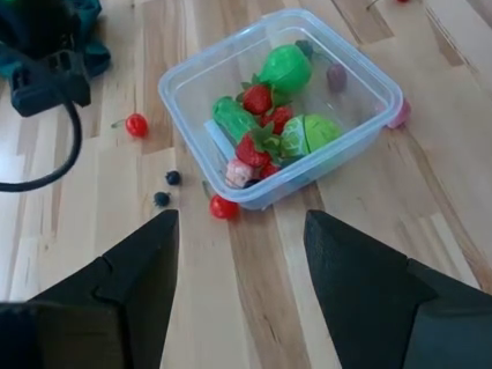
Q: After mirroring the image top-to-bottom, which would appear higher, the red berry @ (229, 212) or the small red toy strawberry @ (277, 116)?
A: The red berry.
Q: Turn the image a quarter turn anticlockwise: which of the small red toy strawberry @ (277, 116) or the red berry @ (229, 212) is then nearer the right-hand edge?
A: The red berry.
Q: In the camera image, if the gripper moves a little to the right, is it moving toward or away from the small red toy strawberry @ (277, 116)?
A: Toward.
